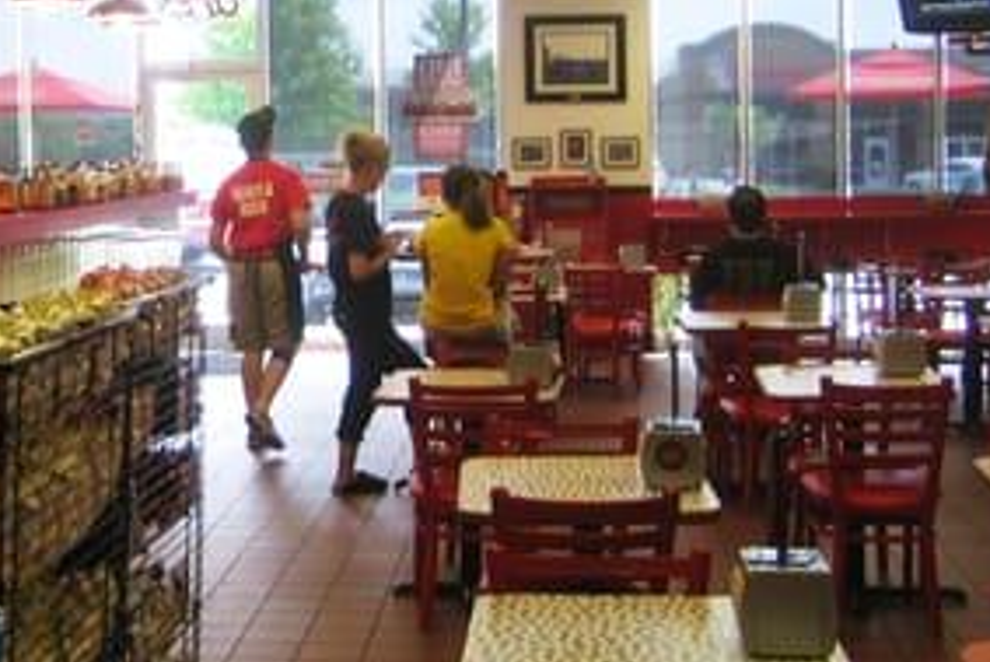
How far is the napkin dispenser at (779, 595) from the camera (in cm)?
323.0
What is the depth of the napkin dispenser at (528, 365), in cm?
634.2
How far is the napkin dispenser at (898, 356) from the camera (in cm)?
662.1
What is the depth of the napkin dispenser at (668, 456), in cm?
452.3
